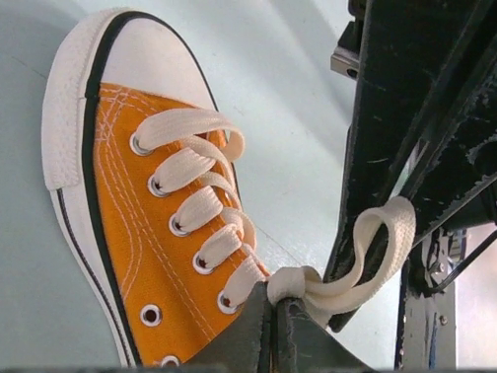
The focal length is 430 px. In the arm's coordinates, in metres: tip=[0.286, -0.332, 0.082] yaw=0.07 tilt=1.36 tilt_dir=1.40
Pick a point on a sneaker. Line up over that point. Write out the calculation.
Sneaker: pixel (139, 153)
Where the gripper would land: (232, 298)
Offset right in the picture ≈ -0.042 m
Offset up in the picture ≈ 0.048 m
Picture right, in the arm's axes = (cos(yaw), sin(yaw)) = (cos(0.07), sin(0.07)) = (0.998, 0.070)
Picture up, in the arm's axes = (-sin(yaw), cos(yaw)) = (-0.070, 0.998)
Move = offset right · picture right + offset up · picture up = -0.042 · (0.998, 0.070) + 0.048 · (-0.070, 0.998) = (-0.045, 0.045) m
Target = tip + move = (0.286, -0.332) + (-0.045, 0.045) = (0.241, -0.287) m
Length of the move = √((-0.045)² + 0.045²) = 0.064 m
Lined up before moving (within 0.02 m)? 0.064 ≥ 0.02, so no
